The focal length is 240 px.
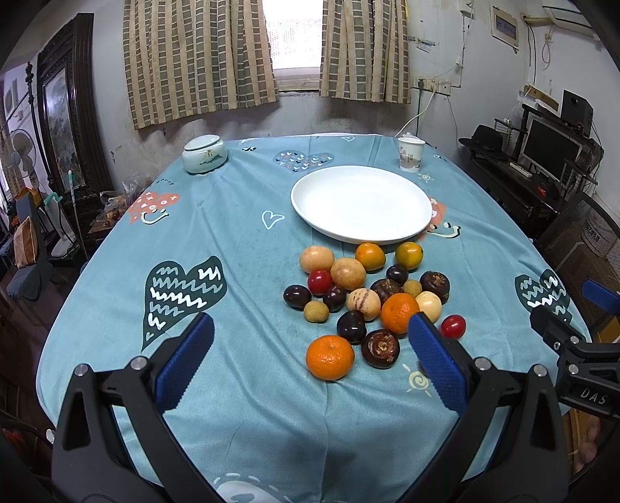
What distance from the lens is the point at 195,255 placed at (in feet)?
1.153

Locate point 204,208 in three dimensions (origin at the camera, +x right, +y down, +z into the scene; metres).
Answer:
(-0.216, -0.076, 0.453)

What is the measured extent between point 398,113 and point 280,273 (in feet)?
4.054

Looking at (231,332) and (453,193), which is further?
(453,193)

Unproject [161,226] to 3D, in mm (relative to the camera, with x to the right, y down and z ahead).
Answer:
(-299, -37, 412)

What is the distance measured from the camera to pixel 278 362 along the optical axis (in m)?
0.226

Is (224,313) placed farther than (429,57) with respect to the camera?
No

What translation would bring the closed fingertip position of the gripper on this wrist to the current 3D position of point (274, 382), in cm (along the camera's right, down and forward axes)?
(-3.5, 10.3, 7.8)

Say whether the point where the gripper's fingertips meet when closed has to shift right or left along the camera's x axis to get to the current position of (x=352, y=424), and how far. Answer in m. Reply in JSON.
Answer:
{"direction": "right", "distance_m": 0.039}

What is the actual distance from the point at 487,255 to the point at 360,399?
31.5cm

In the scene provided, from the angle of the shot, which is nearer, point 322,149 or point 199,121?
point 322,149

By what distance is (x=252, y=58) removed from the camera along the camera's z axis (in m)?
0.838

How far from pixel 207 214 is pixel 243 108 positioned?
0.950m

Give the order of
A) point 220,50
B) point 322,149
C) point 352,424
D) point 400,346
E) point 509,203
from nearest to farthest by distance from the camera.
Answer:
point 352,424
point 400,346
point 322,149
point 220,50
point 509,203

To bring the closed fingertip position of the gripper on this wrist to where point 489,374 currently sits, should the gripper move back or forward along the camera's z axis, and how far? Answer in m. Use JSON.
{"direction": "back", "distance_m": 0.076}

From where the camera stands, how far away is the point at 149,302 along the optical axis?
0.280 metres

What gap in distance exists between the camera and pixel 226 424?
0.171 meters

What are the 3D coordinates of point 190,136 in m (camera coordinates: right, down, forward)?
(-0.695, -0.631, 1.154)

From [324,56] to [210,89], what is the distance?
567mm

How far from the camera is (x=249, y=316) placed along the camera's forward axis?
270mm

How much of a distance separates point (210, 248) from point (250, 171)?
0.279 metres

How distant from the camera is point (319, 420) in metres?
0.178

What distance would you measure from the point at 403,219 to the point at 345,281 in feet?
0.642

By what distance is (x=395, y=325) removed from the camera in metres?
0.228

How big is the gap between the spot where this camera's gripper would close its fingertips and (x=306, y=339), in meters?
0.136

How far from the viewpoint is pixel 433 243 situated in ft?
1.150

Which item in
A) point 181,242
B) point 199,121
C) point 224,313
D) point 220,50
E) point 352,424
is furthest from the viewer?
point 199,121
